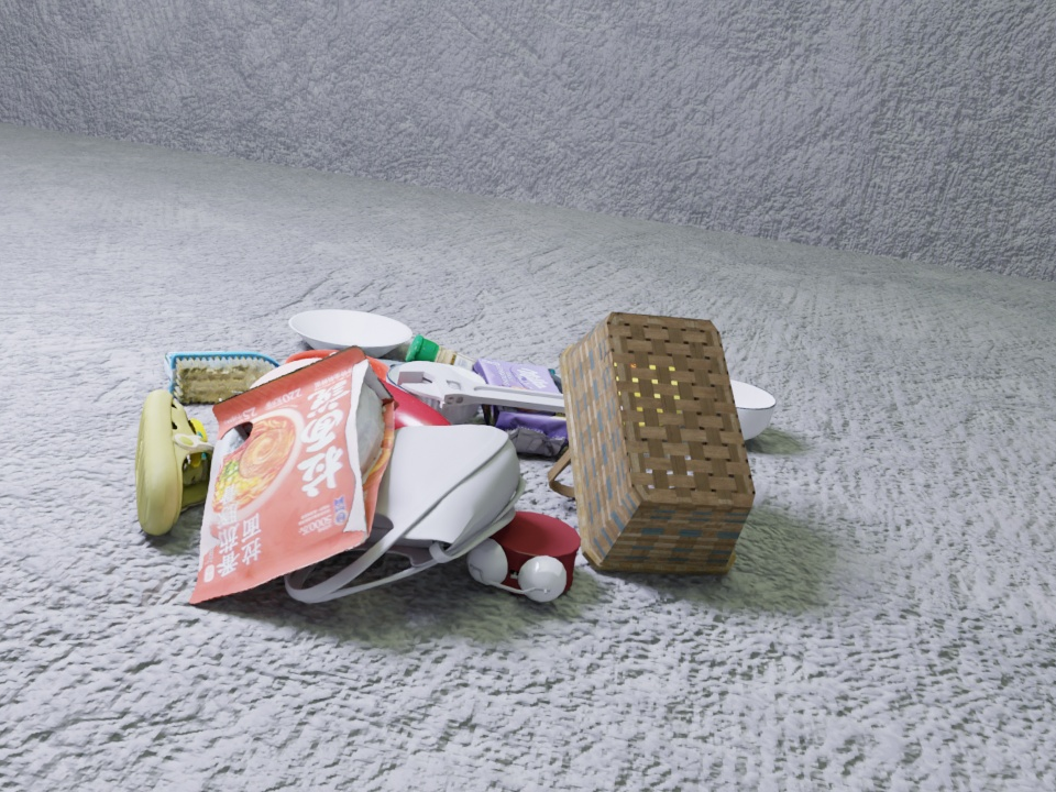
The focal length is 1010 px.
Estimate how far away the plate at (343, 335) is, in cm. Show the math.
Opposite edges: (288, 322), (411, 340)
Actual size across the view ≈ 17.6 cm
Size in pixels = √((411 - 288)² + (340 - 322)²) = 124 px
Depth = focal length × actual size / size in pixels = 1010 × 17.6 / 124 = 143.4 cm
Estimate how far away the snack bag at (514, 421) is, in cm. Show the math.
Opposite edges: (522, 363), (522, 454)
Actual size across the view ≈ 11.0 cm
Size in pixels = 454 - 363 = 91 px
Depth = focal length × actual size / size in pixels = 1010 × 11.0 / 91 = 122.1 cm
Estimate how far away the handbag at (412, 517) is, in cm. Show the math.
Opposite edges: (461, 425), (326, 601)
Actual size across the view ≈ 18.9 cm
Size in pixels = √((461 - 326)² + (601 - 425)²) = 222 px
Depth = focal length × actual size / size in pixels = 1010 × 18.9 / 222 = 86.0 cm
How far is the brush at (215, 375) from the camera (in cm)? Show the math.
Opposite edges: (166, 365), (278, 363)
Actual size across the view ≈ 13.5 cm
Size in pixels = √((278 - 166)² + (365 - 363)²) = 112 px
Depth = focal length × actual size / size in pixels = 1010 × 13.5 / 112 = 121.7 cm
